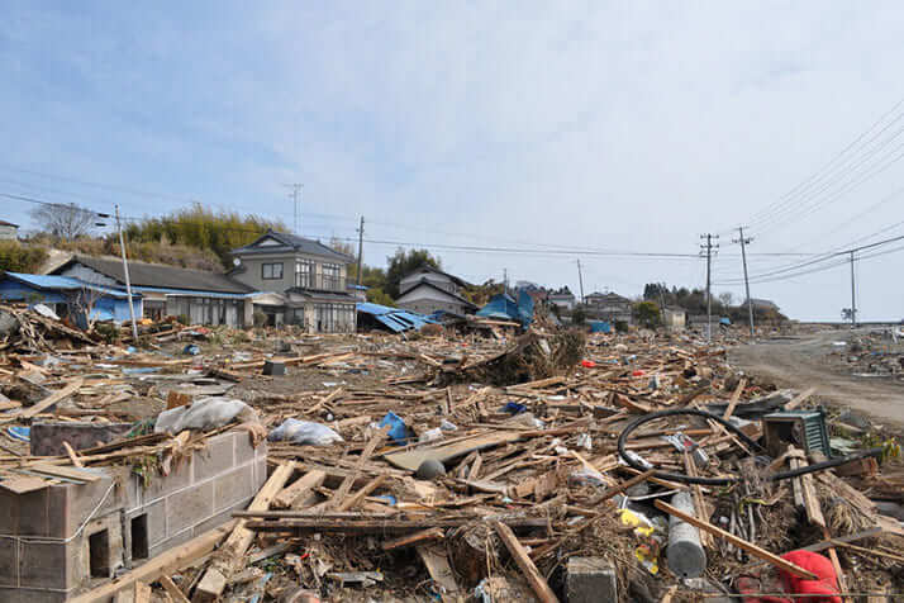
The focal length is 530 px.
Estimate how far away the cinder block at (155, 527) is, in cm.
388.3
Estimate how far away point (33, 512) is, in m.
3.230
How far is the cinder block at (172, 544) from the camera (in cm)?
403.9
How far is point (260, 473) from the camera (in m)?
5.180
